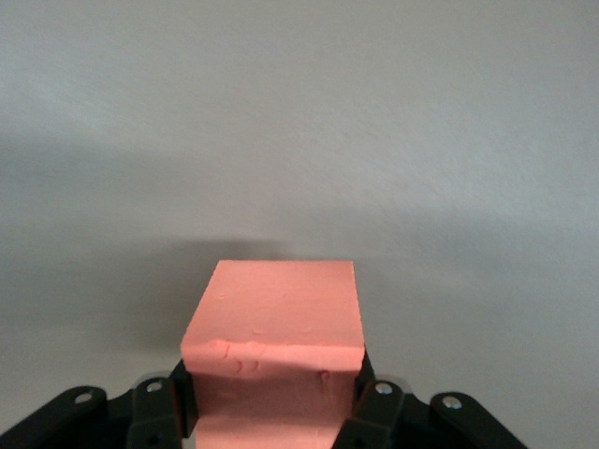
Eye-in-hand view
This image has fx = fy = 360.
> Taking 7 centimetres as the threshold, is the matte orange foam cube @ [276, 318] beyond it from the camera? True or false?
true
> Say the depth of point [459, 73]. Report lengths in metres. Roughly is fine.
Roughly 0.23 metres.
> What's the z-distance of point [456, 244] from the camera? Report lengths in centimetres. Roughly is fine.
About 25 centimetres.
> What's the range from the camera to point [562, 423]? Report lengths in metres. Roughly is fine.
0.29 metres from the camera.
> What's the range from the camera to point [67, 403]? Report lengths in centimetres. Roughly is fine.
Approximately 10 centimetres.
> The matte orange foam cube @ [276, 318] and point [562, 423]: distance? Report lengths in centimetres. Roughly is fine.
Estimated: 30 centimetres.
